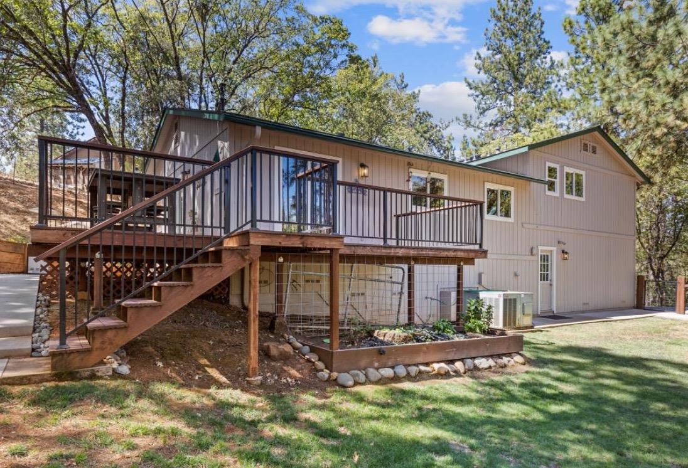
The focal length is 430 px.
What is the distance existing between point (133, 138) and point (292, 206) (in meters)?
12.1

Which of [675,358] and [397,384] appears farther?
[675,358]

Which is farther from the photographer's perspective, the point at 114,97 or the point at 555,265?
the point at 114,97

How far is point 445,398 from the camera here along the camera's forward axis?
5070 mm

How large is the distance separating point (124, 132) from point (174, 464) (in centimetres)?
1667

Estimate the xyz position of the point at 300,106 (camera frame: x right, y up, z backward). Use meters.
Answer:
(-1.87, 5.46, -18.28)

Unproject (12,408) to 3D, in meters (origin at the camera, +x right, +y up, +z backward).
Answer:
(-2.60, -1.37, -3.34)

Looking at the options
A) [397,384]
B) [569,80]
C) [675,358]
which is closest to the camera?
[397,384]

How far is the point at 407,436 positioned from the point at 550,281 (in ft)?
35.5

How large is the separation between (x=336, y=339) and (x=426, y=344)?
1479 millimetres

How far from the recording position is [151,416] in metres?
3.57

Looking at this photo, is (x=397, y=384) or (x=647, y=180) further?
(x=647, y=180)

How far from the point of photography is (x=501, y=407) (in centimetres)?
485

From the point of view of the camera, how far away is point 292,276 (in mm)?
8102

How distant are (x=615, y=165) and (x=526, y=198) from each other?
5.23 meters

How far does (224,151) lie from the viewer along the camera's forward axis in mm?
7531

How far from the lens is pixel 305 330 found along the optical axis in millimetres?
7445

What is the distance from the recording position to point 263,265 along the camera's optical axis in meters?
7.76

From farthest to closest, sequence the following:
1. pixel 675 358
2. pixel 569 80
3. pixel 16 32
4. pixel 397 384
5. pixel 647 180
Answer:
pixel 569 80
pixel 647 180
pixel 16 32
pixel 675 358
pixel 397 384

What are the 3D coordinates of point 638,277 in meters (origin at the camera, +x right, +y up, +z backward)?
(10.72, -1.59, -15.48)

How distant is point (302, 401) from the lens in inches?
178

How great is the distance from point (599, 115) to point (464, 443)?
1534cm

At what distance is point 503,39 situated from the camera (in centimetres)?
2652
